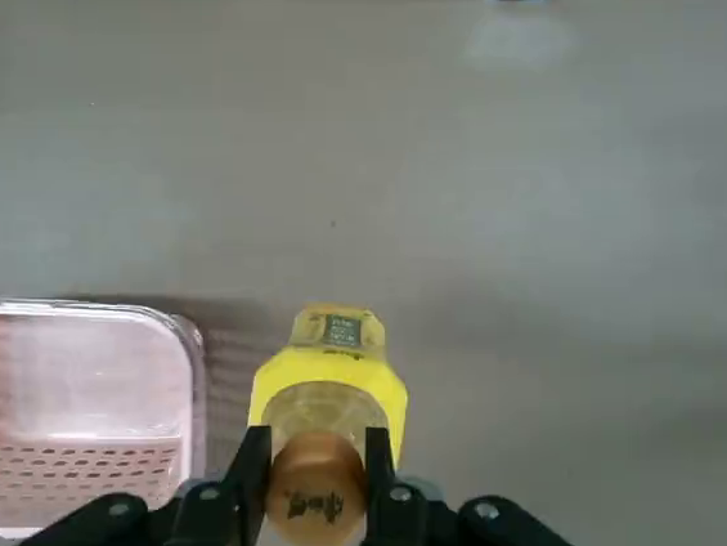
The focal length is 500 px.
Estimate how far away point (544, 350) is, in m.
0.631
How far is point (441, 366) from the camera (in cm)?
61.9
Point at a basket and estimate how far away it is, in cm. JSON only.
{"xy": [64, 402], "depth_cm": 56.9}
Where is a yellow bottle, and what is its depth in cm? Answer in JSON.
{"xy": [331, 386], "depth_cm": 17.9}
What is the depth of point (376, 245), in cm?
60.3
